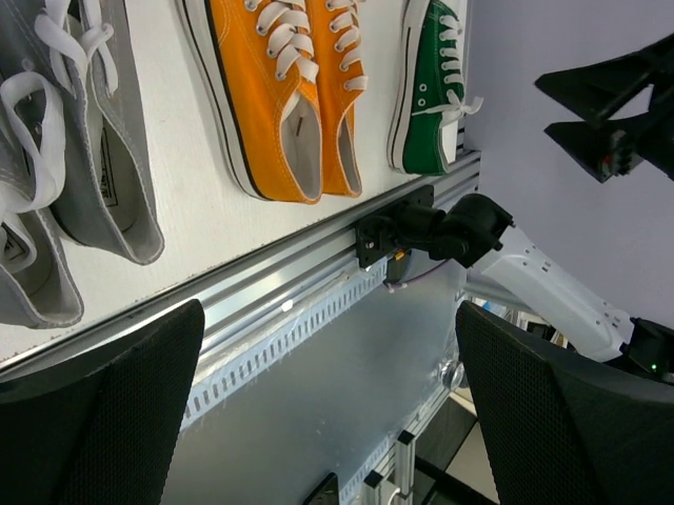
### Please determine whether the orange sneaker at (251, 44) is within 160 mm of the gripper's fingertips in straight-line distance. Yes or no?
no

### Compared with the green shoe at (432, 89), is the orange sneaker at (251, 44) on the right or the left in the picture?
left

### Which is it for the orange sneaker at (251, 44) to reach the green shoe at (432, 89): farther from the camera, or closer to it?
farther

